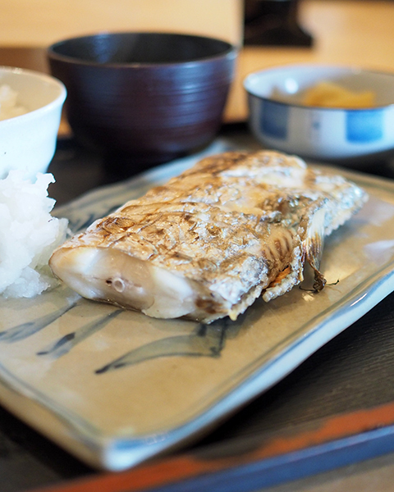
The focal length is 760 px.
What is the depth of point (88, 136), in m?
0.43
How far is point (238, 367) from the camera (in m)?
0.29
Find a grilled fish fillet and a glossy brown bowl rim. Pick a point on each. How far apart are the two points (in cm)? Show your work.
Grilled fish fillet: pixel (210, 237), depth ≈ 31.8 cm
Glossy brown bowl rim: pixel (137, 64), depth ≈ 43.8 cm
Difference across the image ≈ 10.9 cm
Depth difference = 43.8 − 31.8 = 12.0 cm
Straight-line distance = √(difference across the image² + depth difference²) = √(10.9² + 12.0²) = 16.2 cm
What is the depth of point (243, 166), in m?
0.37
